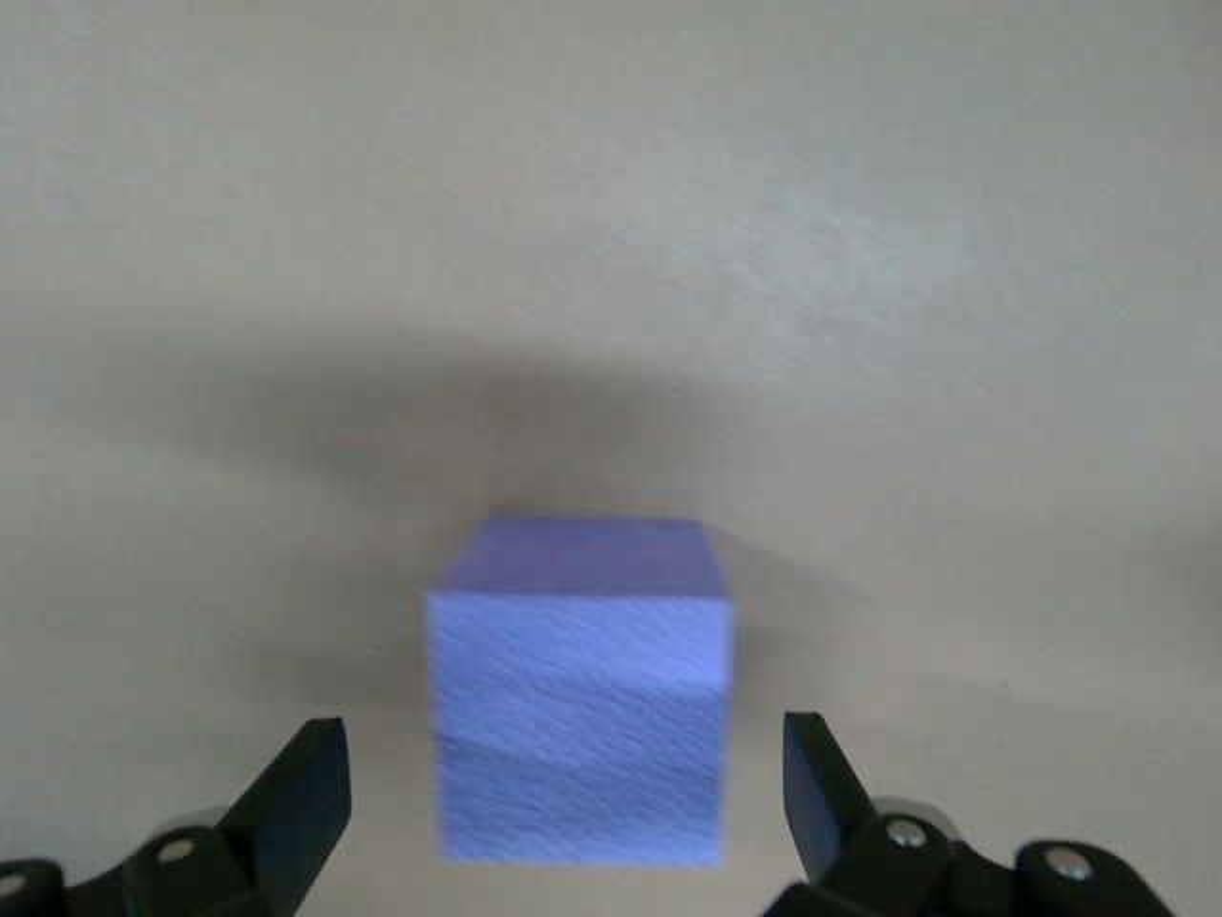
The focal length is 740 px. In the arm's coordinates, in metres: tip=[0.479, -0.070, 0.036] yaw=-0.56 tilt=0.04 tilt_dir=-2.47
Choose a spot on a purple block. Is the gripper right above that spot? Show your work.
Purple block: pixel (583, 688)
Where the gripper would land: (567, 730)
Error right in the picture ≈ 0.004 m
Error up in the picture ≈ 0.018 m
Picture right, in the arm's axes = (cos(yaw), sin(yaw)) = (cos(-0.56), sin(-0.56)) = (0.847, -0.531)
Picture up, in the arm's axes = (-sin(yaw), cos(yaw)) = (0.531, 0.847)
Move = error right × picture right + error up × picture up = 0.004 × (0.847, -0.531) + 0.018 × (0.531, 0.847) = (0.013, 0.013) m
New position = tip + move = (0.479, -0.070) + (0.013, 0.013) = (0.492, -0.057) m
Length of the move = √(0.013² + 0.013²) = 0.018 m
Lined up (within 0.02 m)? 0.018 < 0.02, so yes
